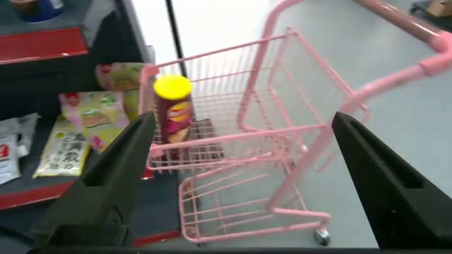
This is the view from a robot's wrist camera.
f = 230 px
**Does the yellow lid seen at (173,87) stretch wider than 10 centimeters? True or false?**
false

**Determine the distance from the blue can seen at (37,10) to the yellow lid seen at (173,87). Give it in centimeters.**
23.5 centimeters

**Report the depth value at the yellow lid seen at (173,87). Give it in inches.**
17.2 inches

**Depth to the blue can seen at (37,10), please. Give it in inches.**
14.2 inches

